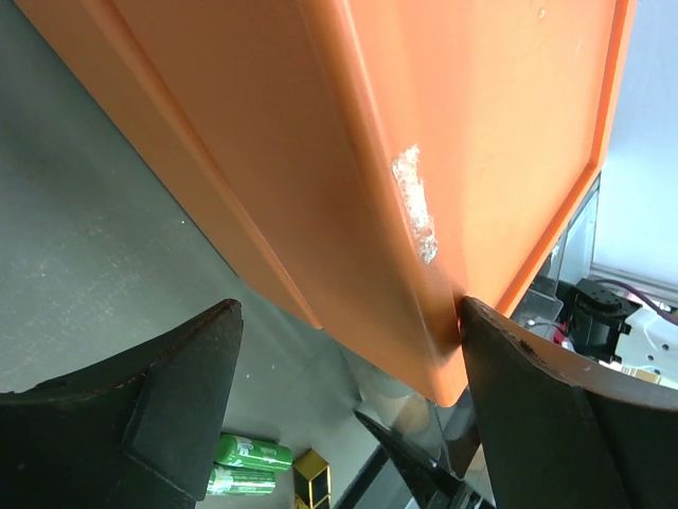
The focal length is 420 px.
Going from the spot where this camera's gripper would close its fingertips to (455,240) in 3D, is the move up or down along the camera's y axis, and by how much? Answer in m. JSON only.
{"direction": "up", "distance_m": 0.024}

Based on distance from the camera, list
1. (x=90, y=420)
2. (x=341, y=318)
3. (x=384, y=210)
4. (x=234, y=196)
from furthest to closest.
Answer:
(x=341, y=318)
(x=234, y=196)
(x=384, y=210)
(x=90, y=420)

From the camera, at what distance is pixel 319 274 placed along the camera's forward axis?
15.0cm

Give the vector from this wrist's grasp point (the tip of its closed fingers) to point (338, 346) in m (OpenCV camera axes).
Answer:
(-0.006, 0.057, 0.197)

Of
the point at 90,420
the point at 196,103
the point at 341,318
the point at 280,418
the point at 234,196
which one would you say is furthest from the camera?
the point at 280,418

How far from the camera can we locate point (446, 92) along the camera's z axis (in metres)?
0.10

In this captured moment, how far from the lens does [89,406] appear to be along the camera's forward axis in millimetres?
64

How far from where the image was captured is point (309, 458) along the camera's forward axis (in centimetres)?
35.1

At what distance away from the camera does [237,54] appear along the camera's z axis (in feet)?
0.28

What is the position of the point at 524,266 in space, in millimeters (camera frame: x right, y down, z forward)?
(80, 5, 182)

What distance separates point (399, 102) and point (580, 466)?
7.5 centimetres

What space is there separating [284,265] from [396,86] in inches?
3.99

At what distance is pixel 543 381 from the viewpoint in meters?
0.08

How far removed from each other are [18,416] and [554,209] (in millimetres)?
204

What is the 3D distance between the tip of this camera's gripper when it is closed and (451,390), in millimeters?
52

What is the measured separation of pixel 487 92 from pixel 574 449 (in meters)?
0.09

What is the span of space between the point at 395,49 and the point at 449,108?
0.03m

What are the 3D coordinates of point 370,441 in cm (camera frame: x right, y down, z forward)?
(2.7, 19.6, 43.4)

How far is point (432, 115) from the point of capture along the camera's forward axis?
0.10 metres

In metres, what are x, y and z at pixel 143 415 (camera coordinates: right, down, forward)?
(-0.039, 0.031, 0.080)

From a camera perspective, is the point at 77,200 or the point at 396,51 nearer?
the point at 396,51

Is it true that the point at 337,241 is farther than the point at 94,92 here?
No

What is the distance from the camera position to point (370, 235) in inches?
4.06

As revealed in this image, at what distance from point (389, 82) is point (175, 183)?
12.9 centimetres

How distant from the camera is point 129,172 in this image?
0.19m

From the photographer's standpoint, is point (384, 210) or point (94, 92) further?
point (94, 92)

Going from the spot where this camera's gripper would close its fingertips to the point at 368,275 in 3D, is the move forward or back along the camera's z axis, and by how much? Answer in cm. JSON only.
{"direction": "back", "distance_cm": 2.9}
